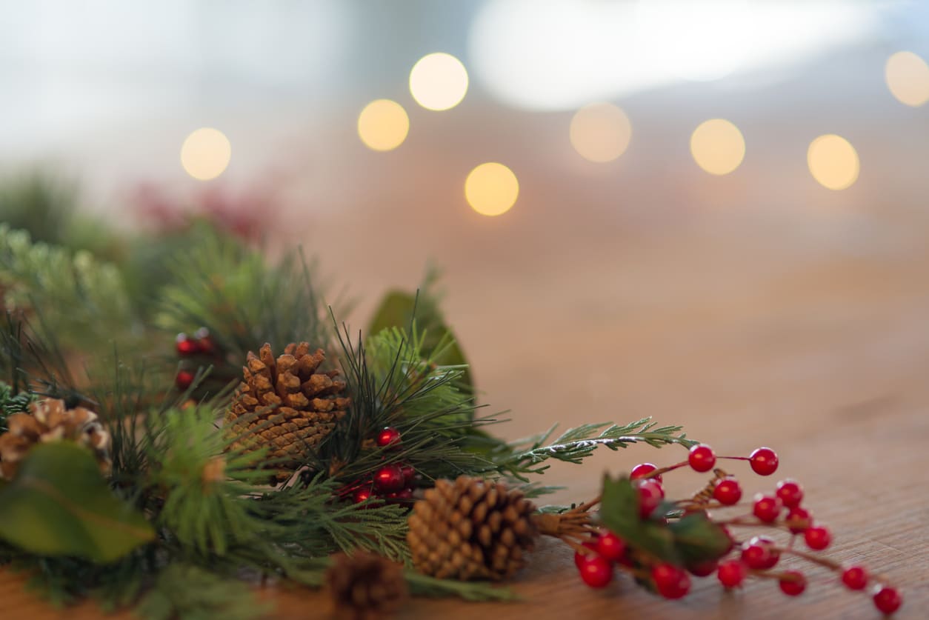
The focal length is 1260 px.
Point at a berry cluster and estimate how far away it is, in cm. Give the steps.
Pixel: (387, 476)
Opposite edges: (375, 498), (399, 433)
Apparent span = sqrt((399 - 375)^2 + (498 - 433)^2) = 69 px
Real span ≈ 2.7 cm
Distance = focal length * real span / apparent span = 1260 * 2.7 / 69 = 49.3 cm
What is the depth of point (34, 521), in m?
0.407
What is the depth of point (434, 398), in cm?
50.3
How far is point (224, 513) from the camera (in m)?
0.443
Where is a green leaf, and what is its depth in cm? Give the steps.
Pixel: (632, 522)
Opposite edges: (603, 478), (675, 564)
Apparent span = sqrt((675 - 603)^2 + (564 - 478)^2) = 112 px
Real span ≈ 3.8 cm
Distance = focal length * real span / apparent span = 1260 * 3.8 / 112 = 42.8 cm
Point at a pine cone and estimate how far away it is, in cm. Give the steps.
Pixel: (286, 405)
Opposite edges: (275, 478), (308, 346)
Apparent span = sqrt((308 - 275)^2 + (478 - 346)^2) = 136 px
Real span ≈ 5.2 cm
Distance = focal length * real span / apparent span = 1260 * 5.2 / 136 = 48.2 cm
